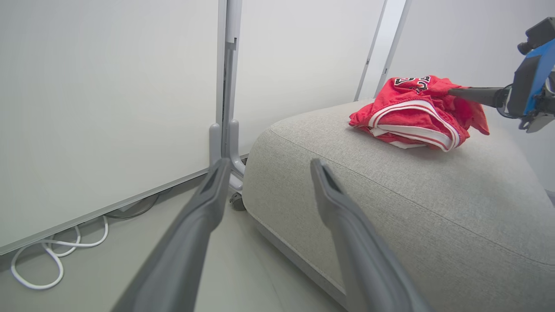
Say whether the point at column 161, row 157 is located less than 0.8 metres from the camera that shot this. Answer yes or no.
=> yes
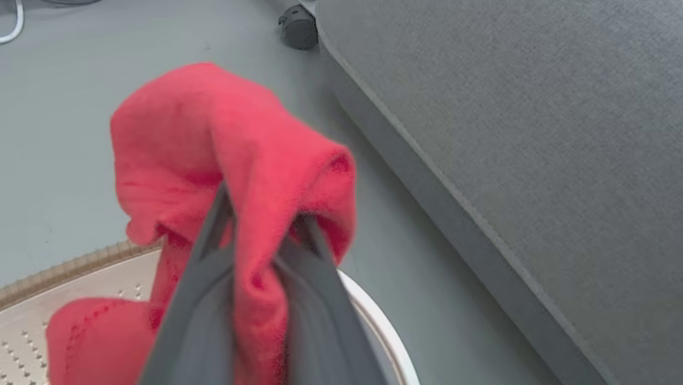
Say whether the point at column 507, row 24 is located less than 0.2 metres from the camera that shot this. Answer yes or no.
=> no
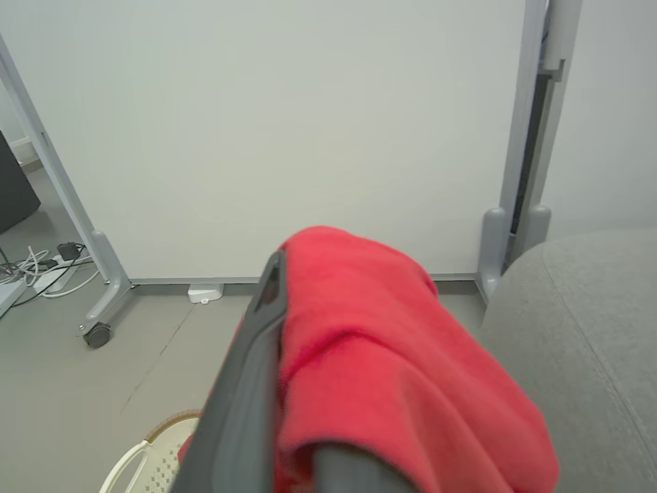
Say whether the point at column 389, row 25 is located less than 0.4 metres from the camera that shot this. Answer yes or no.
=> no
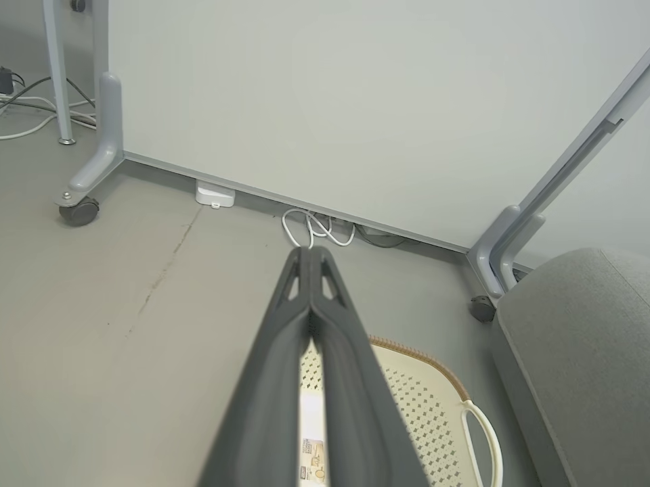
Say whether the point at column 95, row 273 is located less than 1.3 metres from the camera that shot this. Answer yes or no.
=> yes
